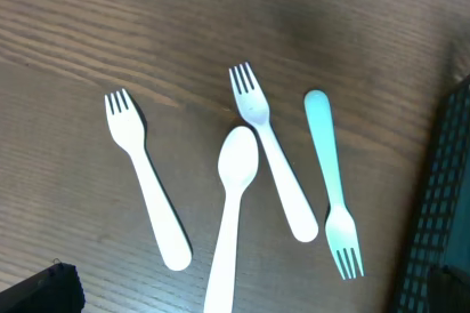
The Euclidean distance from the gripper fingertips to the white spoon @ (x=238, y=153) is 21.9 centimetres.
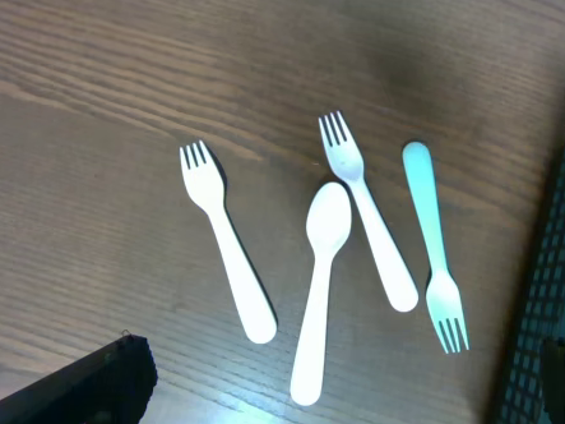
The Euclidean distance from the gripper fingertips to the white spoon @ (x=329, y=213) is 21.9 centimetres.
